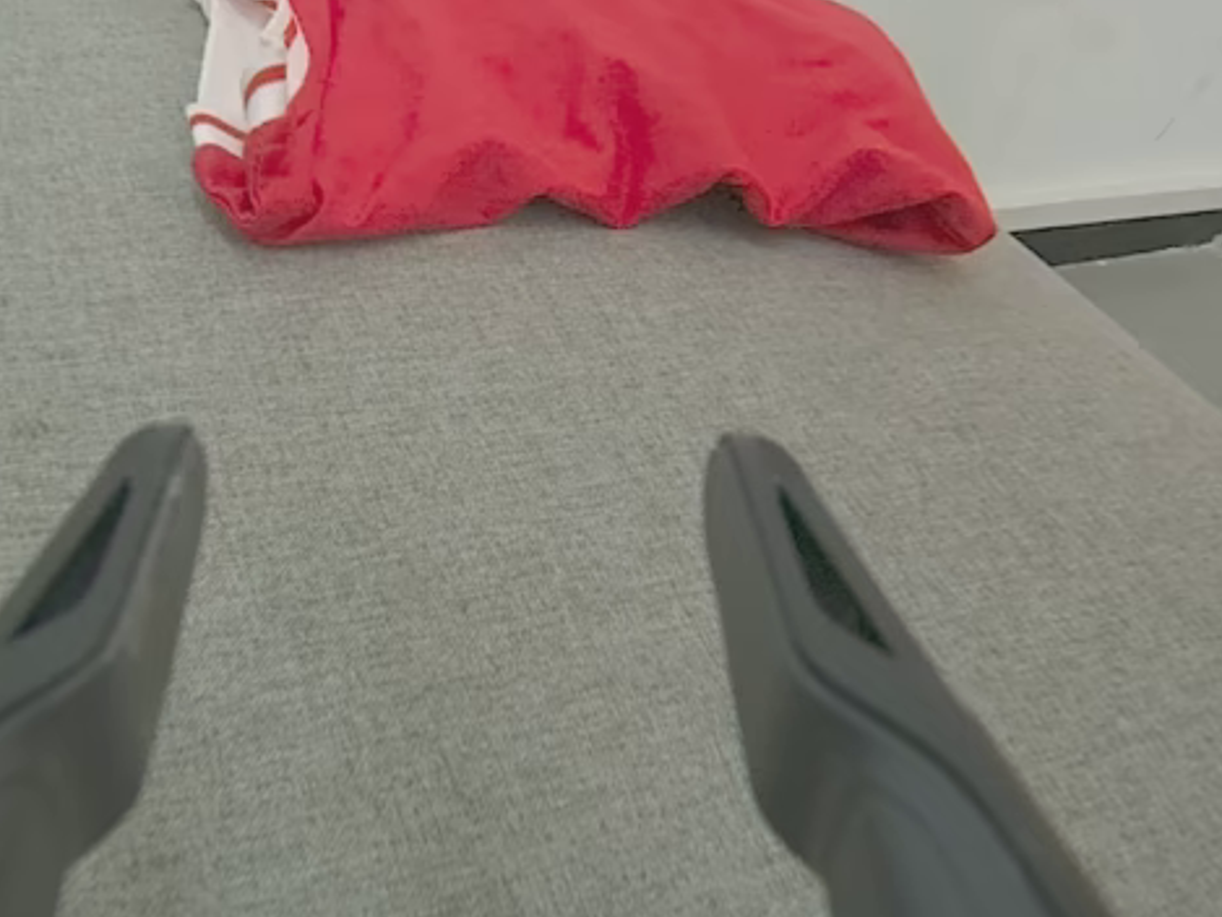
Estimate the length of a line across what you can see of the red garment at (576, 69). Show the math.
Physical size ≈ 19.7 cm
Edges: (205, 65), (911, 74)
Size in pixels = √((911 - 205)² + (74 - 65)²) = 706 px
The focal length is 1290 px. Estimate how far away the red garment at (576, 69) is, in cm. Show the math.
Distance from the camera = focal length × physical size / size in pixels = 1290 × 19.7 / 706 = 36.0 cm
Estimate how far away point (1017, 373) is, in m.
0.31
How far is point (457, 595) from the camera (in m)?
0.23
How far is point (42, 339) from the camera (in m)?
0.26
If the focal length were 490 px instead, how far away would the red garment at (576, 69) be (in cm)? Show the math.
Distance from the camera = focal length × physical size / size in pixels = 490 × 19.7 / 706 = 13.7 cm
